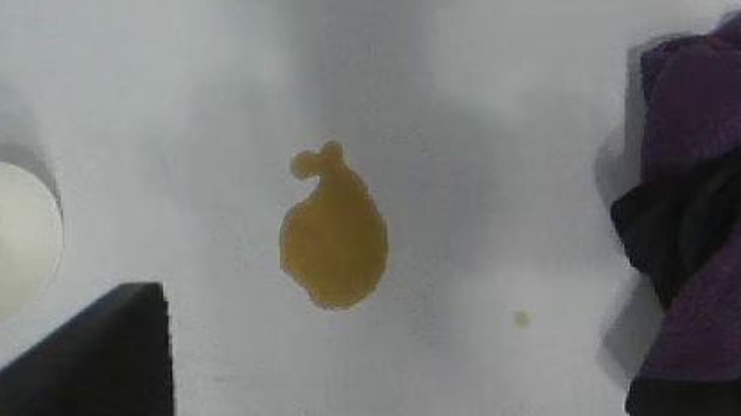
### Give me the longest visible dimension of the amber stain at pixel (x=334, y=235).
Roughly 5.8 cm.

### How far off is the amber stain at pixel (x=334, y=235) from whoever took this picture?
The camera is 32.7 cm from the amber stain at pixel (x=334, y=235).

